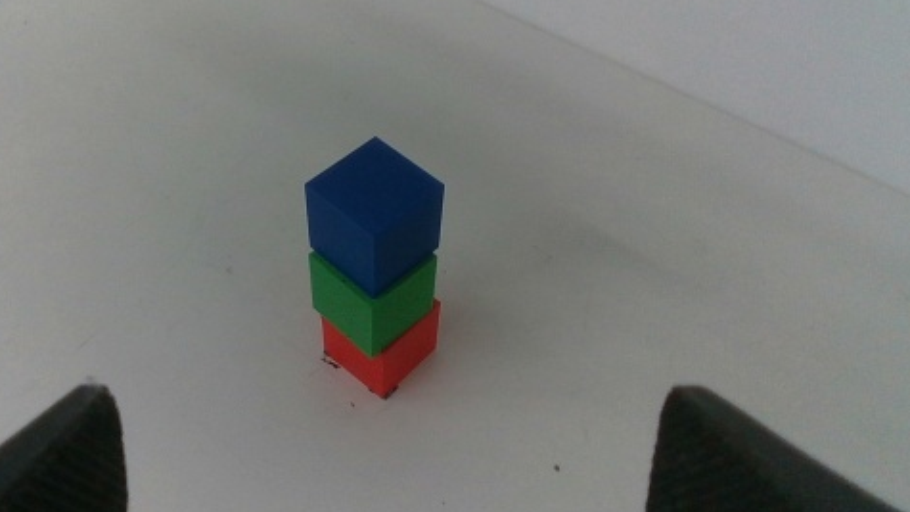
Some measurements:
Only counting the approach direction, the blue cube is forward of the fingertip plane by 27.4 centimetres.
